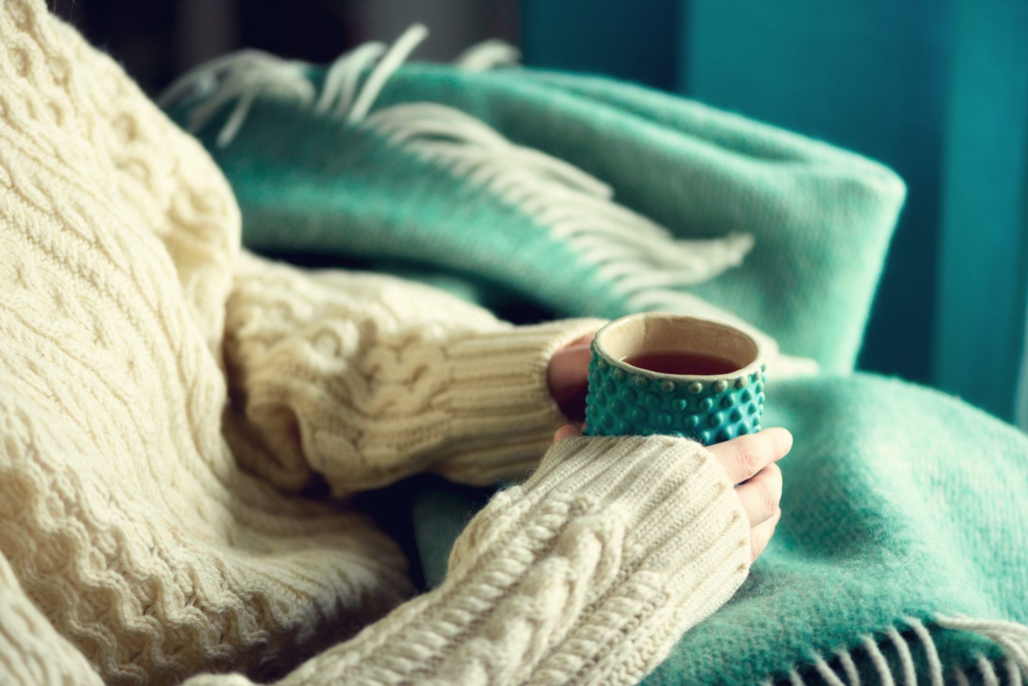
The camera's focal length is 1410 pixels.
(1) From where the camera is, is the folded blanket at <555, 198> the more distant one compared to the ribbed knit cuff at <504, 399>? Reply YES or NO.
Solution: YES.
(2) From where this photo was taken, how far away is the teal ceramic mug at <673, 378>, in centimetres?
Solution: Somewhere near 63.1 cm.
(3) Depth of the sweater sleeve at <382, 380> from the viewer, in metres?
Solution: Estimated at 0.790 m.
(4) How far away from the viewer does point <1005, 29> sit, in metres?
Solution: It's about 0.985 m away.
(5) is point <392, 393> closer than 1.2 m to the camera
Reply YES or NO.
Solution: YES.
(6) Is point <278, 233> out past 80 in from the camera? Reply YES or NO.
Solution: NO.
